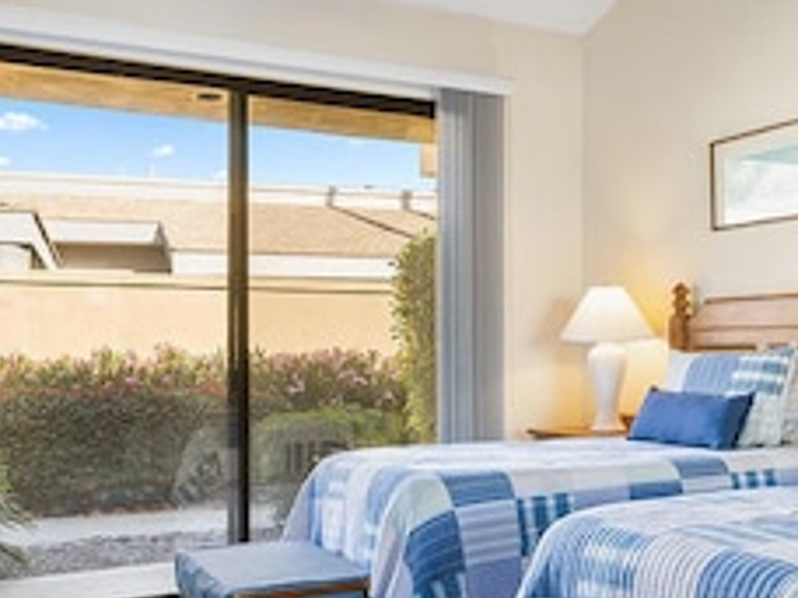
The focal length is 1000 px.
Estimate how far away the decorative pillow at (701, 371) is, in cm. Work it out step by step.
Edge pixels: (670, 353), (752, 353)
True size ~ 35.3 cm
Size in the image = 752 - 670 = 82 px
Depth = focal length * true size / size in the image = 1000 * 35.3 / 82 = 430.5 cm
